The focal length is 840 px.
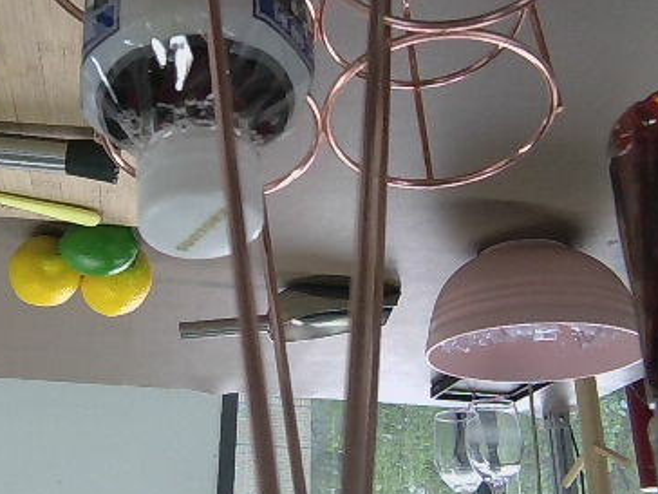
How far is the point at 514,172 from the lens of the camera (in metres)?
0.662

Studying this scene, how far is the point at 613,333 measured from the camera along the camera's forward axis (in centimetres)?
80.5

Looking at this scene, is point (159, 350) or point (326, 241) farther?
point (159, 350)

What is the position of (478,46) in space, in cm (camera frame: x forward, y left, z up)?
(51.1, -9.0, 12.2)

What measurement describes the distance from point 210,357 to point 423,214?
20.24 inches

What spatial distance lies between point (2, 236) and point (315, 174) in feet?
1.053

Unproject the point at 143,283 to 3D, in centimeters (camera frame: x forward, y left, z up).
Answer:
(77.7, 17.3, -3.4)

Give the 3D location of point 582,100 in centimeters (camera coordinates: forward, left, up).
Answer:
(57.1, -16.9, 9.8)

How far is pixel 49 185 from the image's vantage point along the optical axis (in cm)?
63.9

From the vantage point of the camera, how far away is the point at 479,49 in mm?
515

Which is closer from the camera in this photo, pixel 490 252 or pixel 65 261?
pixel 65 261

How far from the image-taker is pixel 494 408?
1.238 metres

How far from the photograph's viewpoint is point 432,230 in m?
0.762

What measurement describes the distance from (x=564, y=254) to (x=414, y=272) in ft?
0.523

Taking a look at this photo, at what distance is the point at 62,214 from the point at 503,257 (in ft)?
1.248

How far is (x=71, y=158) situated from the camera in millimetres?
559

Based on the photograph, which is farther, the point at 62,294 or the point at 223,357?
the point at 223,357

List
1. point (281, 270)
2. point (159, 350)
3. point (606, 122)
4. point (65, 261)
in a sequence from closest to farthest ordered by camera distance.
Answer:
point (606, 122) → point (65, 261) → point (281, 270) → point (159, 350)

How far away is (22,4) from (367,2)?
19.2 centimetres

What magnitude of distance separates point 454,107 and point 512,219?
0.641 ft

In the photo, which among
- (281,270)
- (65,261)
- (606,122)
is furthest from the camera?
(281,270)

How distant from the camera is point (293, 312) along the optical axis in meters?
0.856

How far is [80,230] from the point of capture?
2.355ft
